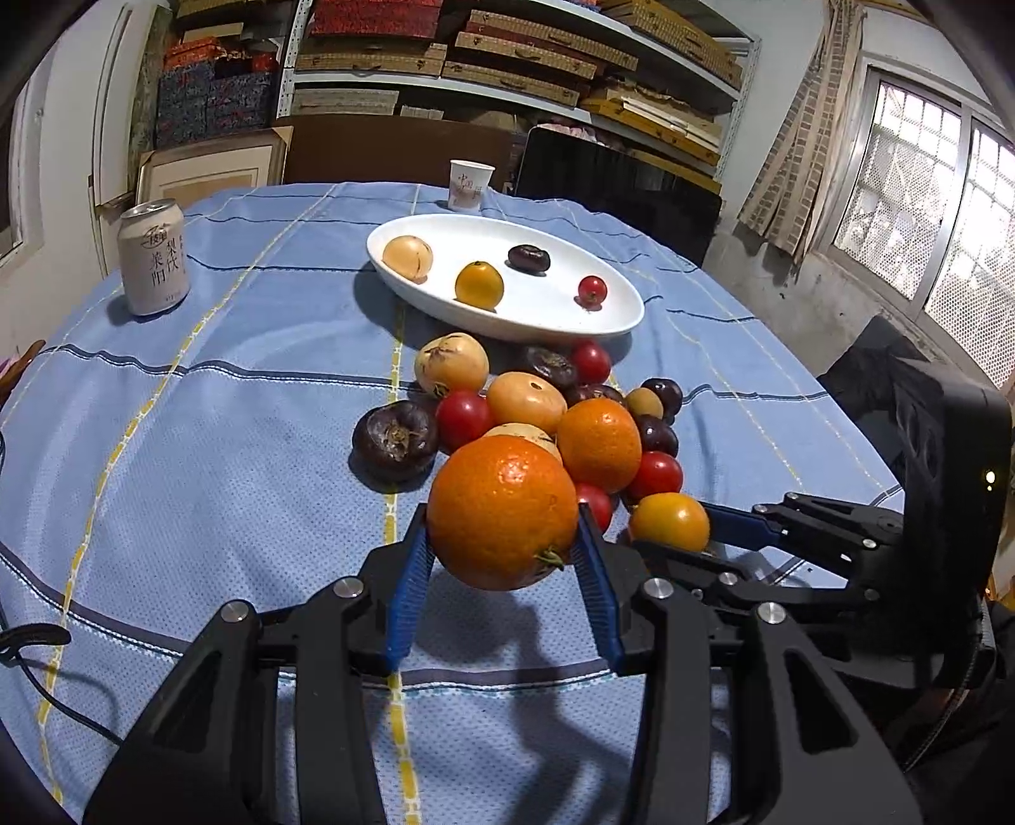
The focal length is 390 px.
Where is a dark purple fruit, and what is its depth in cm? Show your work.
Pixel: (396, 436)
Edges: (352, 441), (438, 441)
Apparent size = 438 − 352 = 86 px
True size ≈ 4.0 cm
Depth = focal length × true size / apparent size = 390 × 4.0 / 86 = 18.1 cm
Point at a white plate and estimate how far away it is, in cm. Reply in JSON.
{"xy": [537, 310], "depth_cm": 32.9}
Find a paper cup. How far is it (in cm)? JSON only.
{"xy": [470, 179], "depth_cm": 53.3}
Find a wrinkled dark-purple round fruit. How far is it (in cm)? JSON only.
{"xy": [667, 391], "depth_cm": 25.3}
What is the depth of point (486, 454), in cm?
10.4
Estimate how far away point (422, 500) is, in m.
0.173
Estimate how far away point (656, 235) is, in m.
1.510
